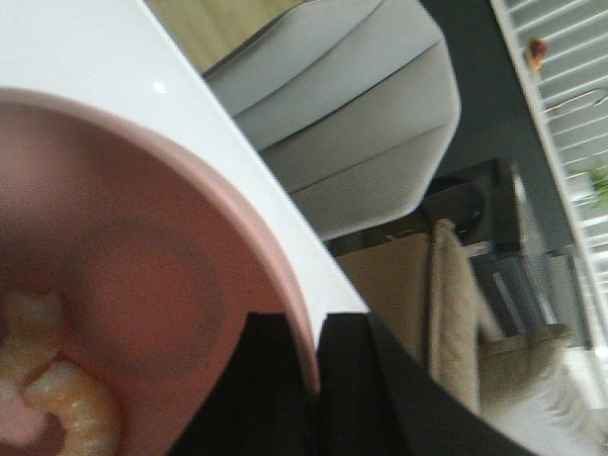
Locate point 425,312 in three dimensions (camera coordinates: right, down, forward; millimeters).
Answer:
(339, 234, 1364)

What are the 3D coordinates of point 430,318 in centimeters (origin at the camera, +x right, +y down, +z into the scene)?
(34.7, 24.6, 134.5)

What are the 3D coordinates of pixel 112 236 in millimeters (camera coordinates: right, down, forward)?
(-62, 3, 157)

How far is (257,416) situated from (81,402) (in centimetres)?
11.1

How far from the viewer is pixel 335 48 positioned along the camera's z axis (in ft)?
3.05

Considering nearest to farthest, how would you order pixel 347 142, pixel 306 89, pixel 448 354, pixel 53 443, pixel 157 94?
pixel 53 443 → pixel 157 94 → pixel 306 89 → pixel 347 142 → pixel 448 354

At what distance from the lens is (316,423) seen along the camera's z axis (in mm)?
86

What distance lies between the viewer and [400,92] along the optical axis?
3.297 feet

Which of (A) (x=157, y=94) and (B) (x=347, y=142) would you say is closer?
(A) (x=157, y=94)

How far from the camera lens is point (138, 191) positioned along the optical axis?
0.474 feet

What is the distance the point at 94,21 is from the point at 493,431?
1.546ft

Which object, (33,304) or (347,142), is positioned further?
(347,142)

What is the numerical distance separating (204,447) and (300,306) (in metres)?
0.04

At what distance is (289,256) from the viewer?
58.5 cm

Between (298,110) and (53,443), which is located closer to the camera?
(53,443)

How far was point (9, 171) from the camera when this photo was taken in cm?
13.7

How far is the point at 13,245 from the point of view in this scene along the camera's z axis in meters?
0.15

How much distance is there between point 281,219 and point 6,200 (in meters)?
0.45

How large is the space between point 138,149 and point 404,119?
3.107 feet

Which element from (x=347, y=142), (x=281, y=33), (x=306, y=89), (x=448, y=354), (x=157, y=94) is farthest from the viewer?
(x=448, y=354)

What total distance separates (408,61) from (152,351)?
94.0 cm

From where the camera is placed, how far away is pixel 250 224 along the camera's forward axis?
110mm

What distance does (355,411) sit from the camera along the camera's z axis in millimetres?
86
